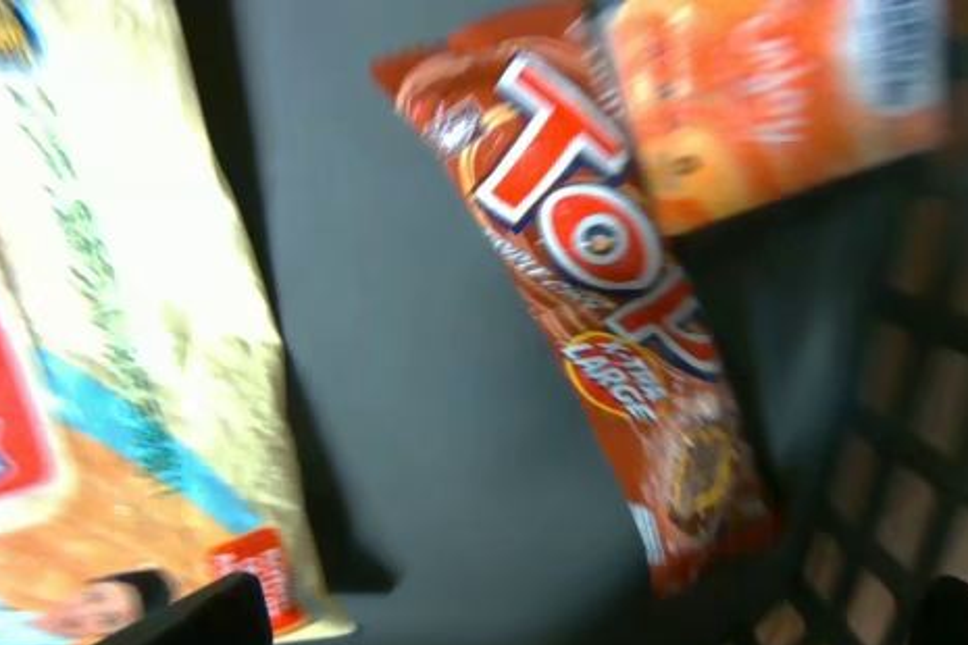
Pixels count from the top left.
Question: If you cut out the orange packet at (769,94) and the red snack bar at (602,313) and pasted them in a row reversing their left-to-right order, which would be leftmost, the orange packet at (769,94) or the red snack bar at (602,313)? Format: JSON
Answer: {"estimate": "the orange packet"}

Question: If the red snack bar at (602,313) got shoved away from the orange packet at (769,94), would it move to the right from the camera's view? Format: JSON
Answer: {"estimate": "no"}

